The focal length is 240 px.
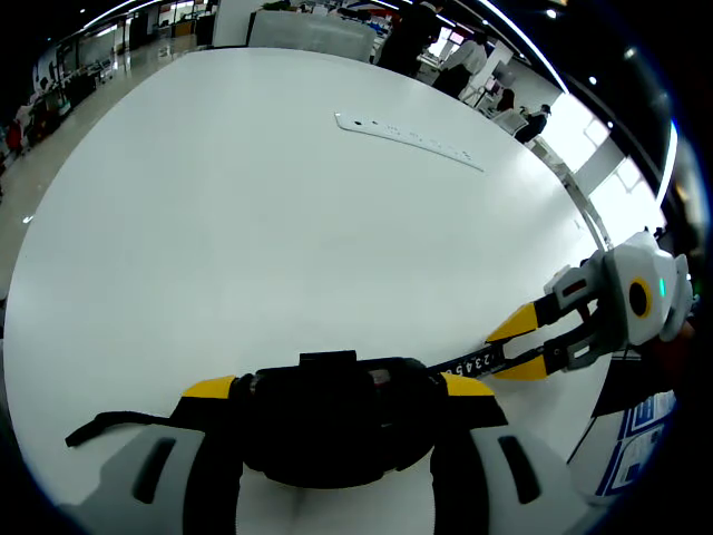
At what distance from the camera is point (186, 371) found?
109 mm

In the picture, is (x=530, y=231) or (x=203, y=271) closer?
(x=203, y=271)

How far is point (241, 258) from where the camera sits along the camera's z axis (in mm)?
154

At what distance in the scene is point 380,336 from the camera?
163 mm

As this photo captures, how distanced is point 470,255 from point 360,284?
14.5 cm

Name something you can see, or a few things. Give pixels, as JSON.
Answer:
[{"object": "tape measure", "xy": [335, 428]}]

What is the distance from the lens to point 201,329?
0.124m

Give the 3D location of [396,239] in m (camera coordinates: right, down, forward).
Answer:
(0.041, -0.032, 0.210)

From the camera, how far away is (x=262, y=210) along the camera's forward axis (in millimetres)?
177

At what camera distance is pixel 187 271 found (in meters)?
0.136

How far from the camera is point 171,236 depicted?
0.460 ft

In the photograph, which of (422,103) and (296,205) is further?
(422,103)

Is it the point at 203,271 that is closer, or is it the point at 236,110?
the point at 203,271

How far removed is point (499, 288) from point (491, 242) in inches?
2.74

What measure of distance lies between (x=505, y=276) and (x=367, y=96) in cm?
41.7

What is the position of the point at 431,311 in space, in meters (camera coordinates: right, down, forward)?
(0.067, 0.031, 0.187)

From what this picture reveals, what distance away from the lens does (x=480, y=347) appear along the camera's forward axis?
189 mm

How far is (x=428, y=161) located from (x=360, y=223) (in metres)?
0.195
